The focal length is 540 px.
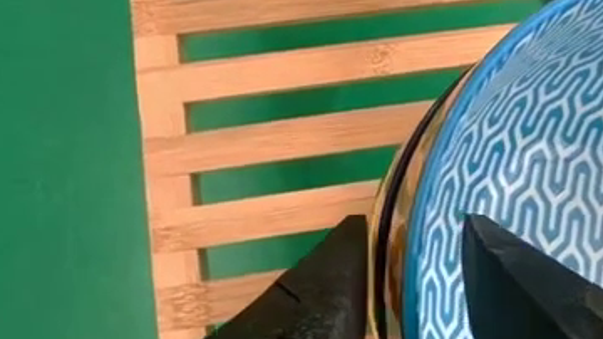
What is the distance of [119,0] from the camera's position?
15.98 inches

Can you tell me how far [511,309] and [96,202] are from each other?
0.344 m

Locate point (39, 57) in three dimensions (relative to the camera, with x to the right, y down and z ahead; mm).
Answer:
(-178, -77, 400)

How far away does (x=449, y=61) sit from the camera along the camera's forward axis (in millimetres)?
211

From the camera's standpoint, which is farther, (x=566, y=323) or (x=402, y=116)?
(x=402, y=116)

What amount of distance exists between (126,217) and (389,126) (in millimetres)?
230

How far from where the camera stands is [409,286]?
0.097m

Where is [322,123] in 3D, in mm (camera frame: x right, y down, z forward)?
(8, -18, 209)

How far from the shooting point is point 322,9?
217 millimetres

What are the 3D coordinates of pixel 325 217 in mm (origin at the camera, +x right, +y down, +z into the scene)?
(9, 17, 203)

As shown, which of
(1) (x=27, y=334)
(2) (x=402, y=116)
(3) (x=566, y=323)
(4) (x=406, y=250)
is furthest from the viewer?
(1) (x=27, y=334)

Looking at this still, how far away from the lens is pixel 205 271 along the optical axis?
0.682 feet

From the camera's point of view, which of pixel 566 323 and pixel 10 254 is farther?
pixel 10 254

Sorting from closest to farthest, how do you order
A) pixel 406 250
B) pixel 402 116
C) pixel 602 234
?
pixel 406 250
pixel 602 234
pixel 402 116

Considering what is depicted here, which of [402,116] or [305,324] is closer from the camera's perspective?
[305,324]

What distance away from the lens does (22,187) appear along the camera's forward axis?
1.260ft

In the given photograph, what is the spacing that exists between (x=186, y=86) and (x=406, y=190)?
129mm

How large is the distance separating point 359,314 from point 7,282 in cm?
35.1

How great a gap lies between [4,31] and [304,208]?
1.005 feet

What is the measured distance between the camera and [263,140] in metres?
0.210

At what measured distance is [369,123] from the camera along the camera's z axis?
20.8 cm

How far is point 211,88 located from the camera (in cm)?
21.5
